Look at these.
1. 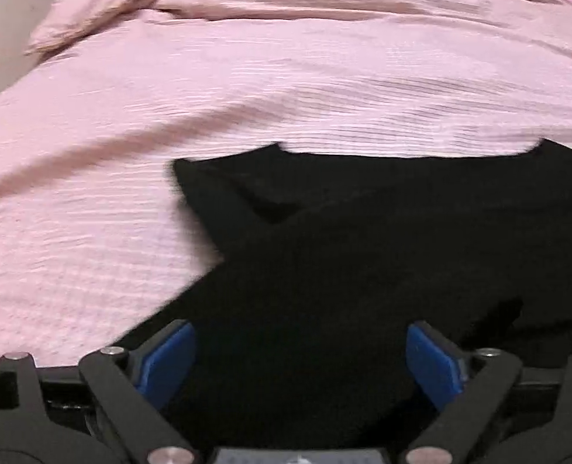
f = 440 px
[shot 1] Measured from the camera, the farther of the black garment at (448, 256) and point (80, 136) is point (80, 136).
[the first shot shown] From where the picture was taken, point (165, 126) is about 0.411 m away.
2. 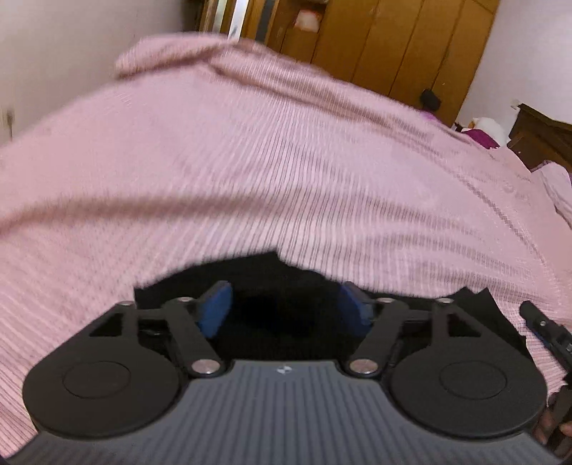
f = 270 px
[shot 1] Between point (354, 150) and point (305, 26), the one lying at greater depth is point (305, 26).
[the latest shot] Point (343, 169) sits 0.430 m from the camera.
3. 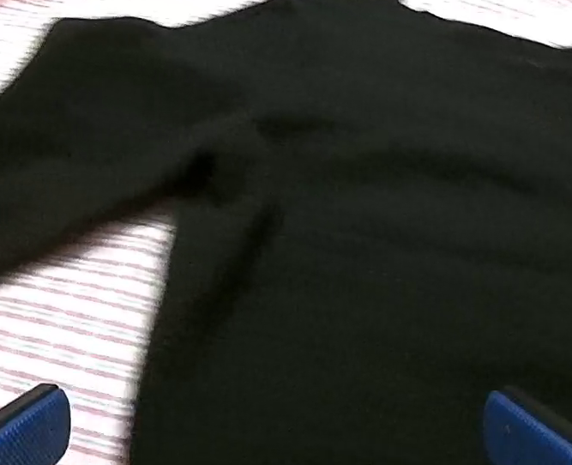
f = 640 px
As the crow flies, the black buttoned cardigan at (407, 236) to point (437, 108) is 0.095 m.
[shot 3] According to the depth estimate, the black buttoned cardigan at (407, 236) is 0.235 m from the camera.
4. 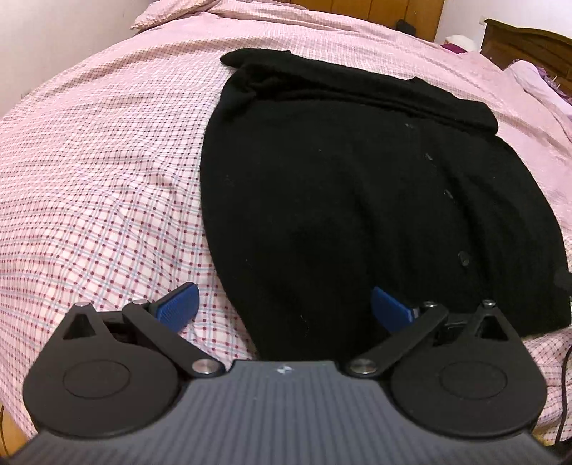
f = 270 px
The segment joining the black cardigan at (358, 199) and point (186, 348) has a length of 0.144 m.
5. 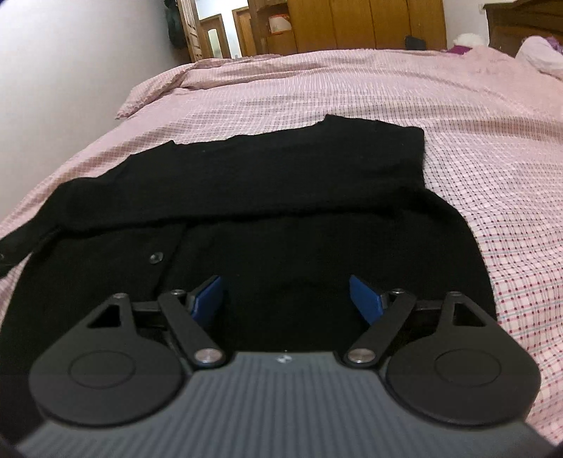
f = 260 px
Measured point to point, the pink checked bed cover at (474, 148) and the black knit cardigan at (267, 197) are 0.253 m apart.
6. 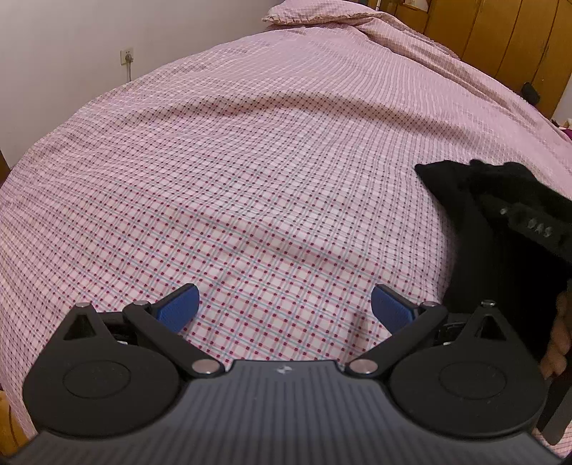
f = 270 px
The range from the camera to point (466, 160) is 0.307 m.
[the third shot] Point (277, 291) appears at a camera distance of 0.213 m.
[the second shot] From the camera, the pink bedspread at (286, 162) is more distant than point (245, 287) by 0.190 m.
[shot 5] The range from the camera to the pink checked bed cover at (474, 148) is 0.245 m.
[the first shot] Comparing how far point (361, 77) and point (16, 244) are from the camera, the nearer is point (16, 244).
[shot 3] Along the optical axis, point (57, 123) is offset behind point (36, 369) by 0.069 m.
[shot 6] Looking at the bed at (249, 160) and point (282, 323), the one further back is the bed at (249, 160).
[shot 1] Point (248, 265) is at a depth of 0.234 m.
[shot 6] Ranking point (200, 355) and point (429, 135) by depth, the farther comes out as point (429, 135).
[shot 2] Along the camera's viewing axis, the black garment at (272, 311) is 0.200 m out.
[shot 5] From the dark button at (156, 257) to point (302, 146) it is 0.195 m.
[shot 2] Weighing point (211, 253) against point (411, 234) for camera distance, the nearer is point (211, 253).
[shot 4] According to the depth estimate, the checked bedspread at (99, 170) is 0.177 m from the camera.
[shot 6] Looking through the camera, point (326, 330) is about 0.153 m away.
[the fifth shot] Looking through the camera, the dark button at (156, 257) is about 0.178 m away.
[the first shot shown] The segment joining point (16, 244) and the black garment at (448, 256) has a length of 0.328 m.
